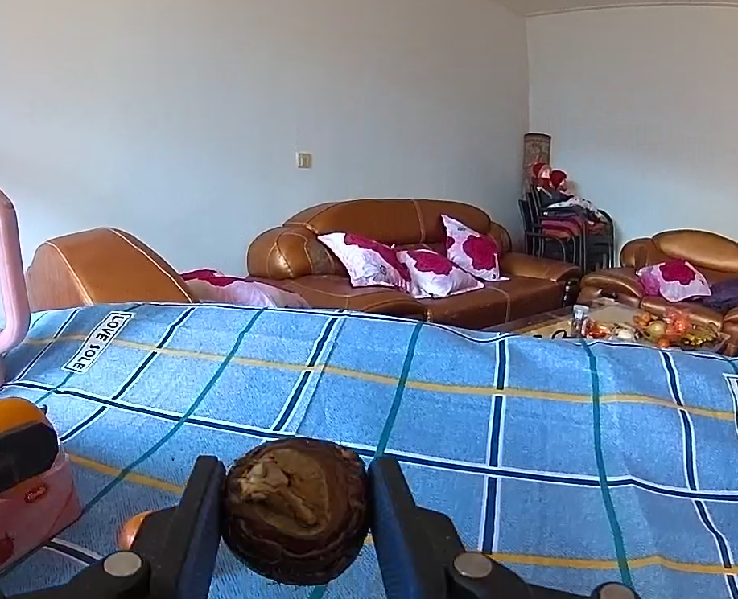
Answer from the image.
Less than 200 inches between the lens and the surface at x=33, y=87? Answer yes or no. Yes
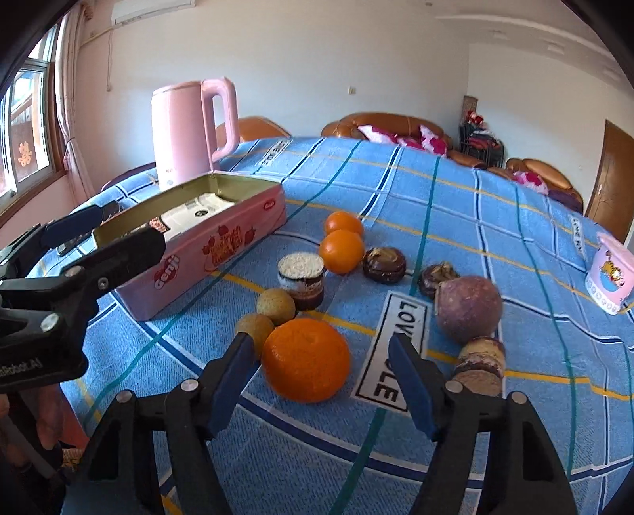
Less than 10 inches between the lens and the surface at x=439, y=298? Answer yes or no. Yes
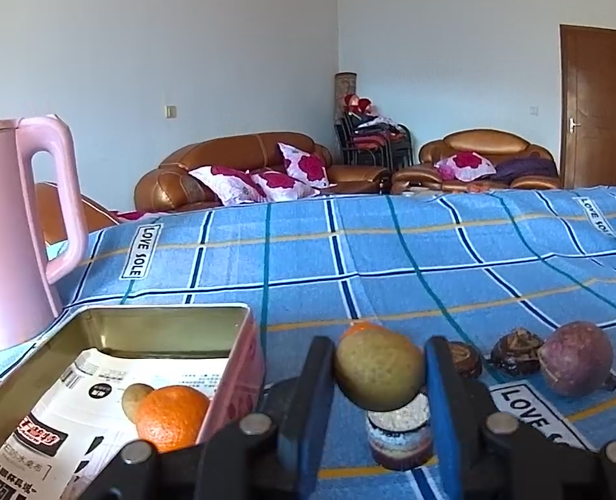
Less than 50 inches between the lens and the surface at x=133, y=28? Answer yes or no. No
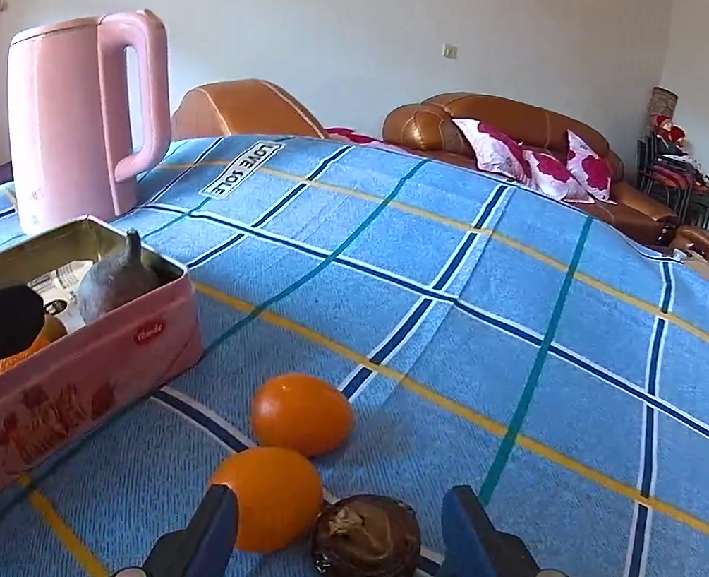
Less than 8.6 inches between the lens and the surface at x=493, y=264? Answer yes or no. No
